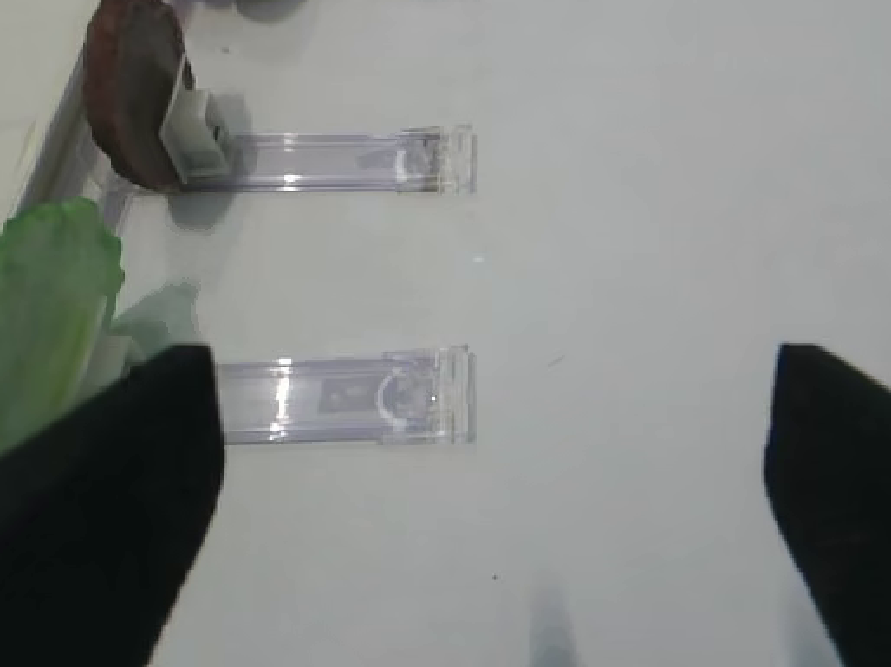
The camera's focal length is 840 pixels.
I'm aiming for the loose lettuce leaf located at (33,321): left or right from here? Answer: Left.
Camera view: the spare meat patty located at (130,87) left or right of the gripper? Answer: Left.
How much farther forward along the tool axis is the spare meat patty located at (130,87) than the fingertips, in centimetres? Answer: 24.2 cm.
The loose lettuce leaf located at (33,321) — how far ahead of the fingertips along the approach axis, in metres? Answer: 0.140 m.
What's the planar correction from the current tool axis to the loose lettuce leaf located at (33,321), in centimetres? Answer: Left: 14.8 cm, then down: 6.2 cm.
